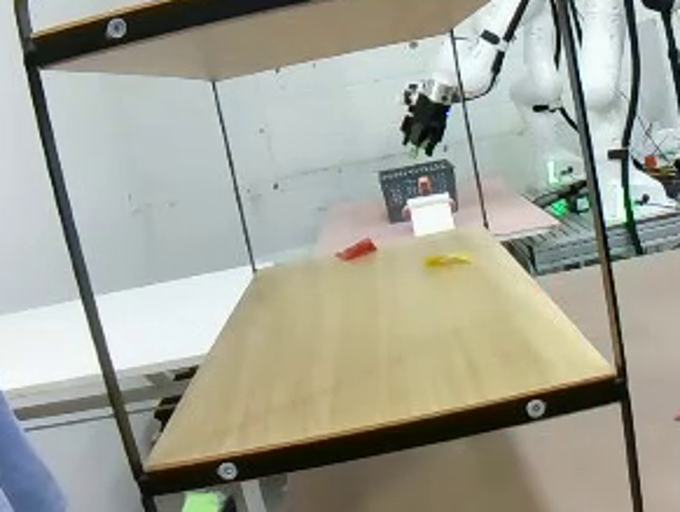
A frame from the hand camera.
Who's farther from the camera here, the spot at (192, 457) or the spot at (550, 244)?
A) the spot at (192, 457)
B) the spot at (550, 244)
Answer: B
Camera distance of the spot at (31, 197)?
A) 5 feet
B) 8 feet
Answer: B
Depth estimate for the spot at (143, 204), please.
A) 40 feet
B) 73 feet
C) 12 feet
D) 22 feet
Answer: C
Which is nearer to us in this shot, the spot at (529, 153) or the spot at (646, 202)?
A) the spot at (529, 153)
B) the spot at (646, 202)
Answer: B
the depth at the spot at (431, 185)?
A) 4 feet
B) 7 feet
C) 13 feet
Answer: B
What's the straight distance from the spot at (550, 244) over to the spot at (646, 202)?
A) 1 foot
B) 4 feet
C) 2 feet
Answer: A
